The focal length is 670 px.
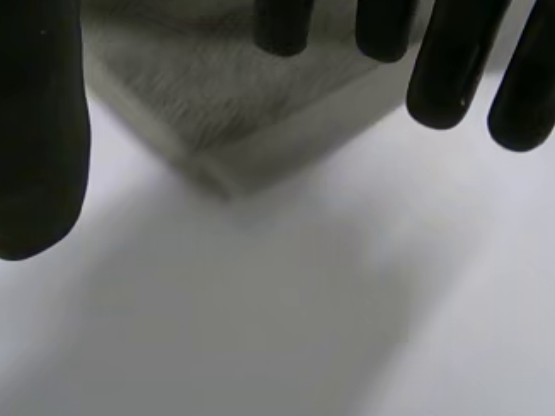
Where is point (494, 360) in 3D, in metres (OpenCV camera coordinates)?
(0.078, 0.055, 0.239)

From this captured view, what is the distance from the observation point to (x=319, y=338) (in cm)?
22.0

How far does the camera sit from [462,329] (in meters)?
0.242

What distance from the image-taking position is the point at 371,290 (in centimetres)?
23.7

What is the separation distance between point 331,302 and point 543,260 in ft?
0.342

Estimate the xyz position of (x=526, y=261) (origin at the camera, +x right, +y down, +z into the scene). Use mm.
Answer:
(102, 22, 272)

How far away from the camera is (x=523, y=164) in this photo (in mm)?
301

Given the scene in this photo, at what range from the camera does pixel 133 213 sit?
0.722 ft

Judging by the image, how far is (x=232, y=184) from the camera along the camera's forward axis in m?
0.236

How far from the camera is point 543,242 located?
28.0 centimetres

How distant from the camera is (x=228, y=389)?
0.200 meters

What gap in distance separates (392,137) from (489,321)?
0.082m

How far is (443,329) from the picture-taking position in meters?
0.239

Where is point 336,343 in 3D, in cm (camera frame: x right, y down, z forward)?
(1.9, 4.5, 22.1)
